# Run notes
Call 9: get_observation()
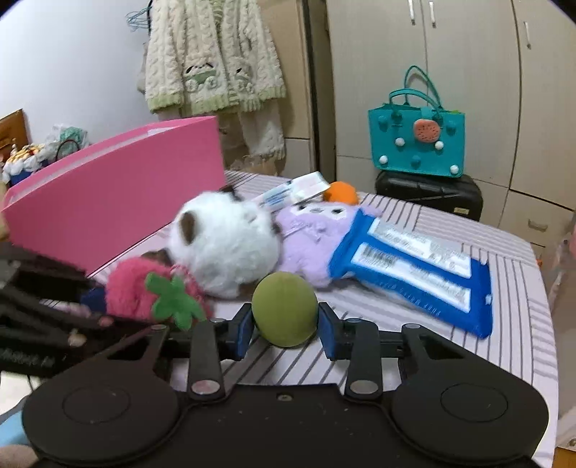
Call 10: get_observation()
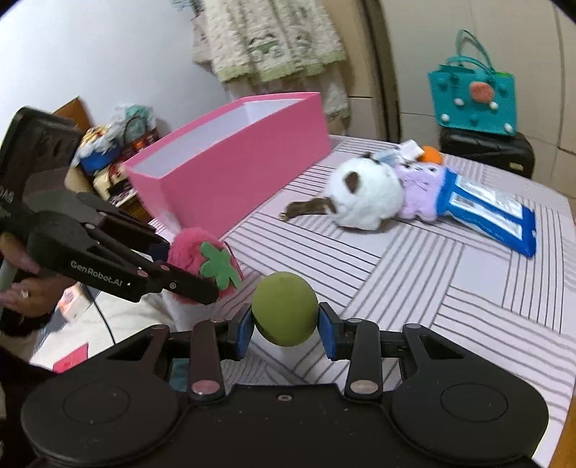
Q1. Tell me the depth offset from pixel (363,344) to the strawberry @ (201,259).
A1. The strawberry @ (201,259) sits 10.8cm further back.

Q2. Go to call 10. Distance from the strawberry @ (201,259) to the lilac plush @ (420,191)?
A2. The distance is about 22.5cm.

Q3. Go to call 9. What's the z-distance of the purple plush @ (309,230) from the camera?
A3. Estimated at 20.3cm.

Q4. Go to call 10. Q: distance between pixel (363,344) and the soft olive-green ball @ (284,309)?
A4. Estimated: 5.3cm.

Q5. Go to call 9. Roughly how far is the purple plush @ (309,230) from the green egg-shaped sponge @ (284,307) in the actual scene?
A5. ~8.7cm

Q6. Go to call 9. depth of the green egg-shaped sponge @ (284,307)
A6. About 12.9cm from the camera.

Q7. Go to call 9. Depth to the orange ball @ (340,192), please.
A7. Depth: 25.3cm.

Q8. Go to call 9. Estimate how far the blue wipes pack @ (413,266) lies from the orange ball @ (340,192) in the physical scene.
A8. ~10.9cm

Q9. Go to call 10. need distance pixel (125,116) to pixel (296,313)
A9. About 134.2cm.

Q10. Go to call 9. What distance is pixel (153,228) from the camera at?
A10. That's 29.2cm.

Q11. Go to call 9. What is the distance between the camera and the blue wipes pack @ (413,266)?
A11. About 17.6cm from the camera.

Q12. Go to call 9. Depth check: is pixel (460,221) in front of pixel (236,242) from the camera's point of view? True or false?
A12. false

